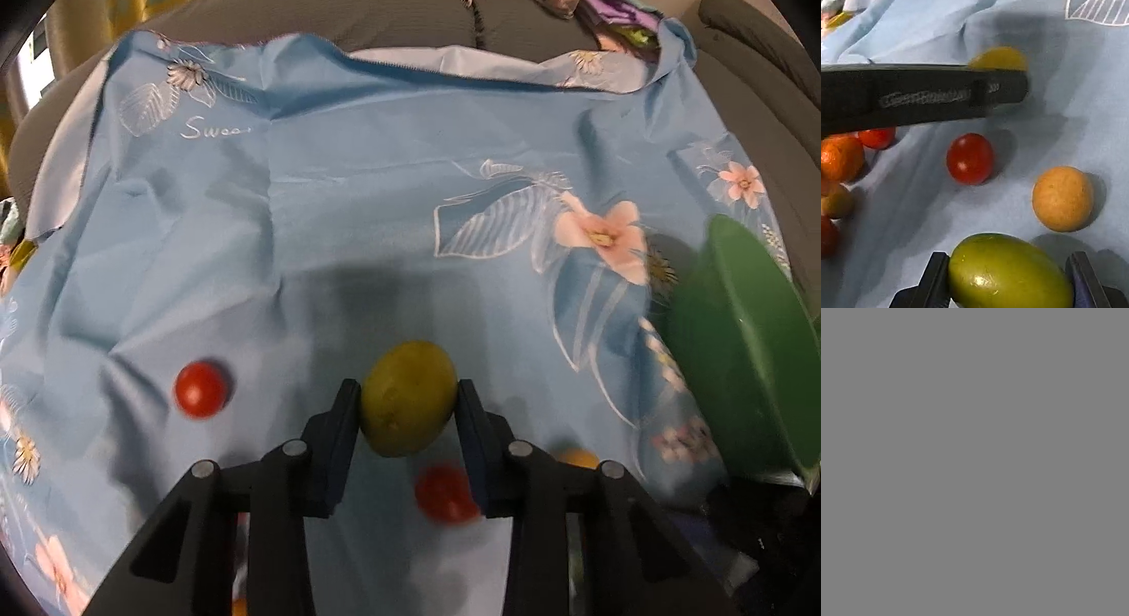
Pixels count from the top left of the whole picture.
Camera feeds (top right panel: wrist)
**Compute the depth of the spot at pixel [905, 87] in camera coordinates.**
0.106 m

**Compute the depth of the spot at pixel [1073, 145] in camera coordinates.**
0.167 m

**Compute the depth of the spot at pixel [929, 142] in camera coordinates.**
0.228 m

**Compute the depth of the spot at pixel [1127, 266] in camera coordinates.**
0.115 m

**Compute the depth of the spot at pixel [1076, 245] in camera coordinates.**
0.133 m

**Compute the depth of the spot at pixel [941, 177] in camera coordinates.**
0.201 m

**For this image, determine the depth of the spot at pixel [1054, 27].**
0.214 m

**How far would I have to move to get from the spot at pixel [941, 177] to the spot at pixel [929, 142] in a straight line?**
0.036 m

